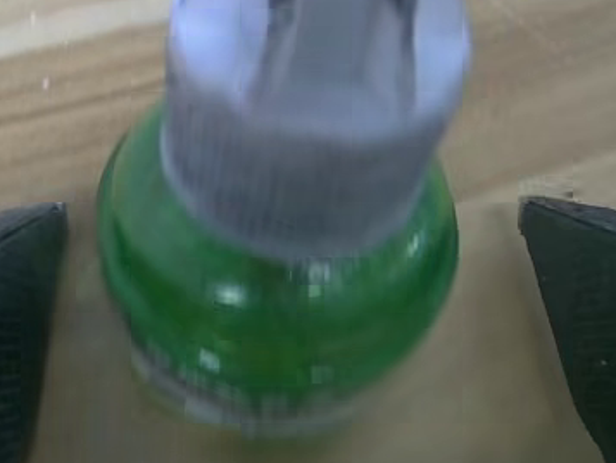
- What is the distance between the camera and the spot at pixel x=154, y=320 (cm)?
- 8 centimeters
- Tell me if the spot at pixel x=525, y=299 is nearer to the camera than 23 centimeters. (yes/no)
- yes
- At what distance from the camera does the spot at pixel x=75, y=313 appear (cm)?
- 10 centimeters
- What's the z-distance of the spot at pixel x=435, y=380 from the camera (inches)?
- 4 inches
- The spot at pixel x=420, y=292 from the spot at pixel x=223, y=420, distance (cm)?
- 3 centimeters
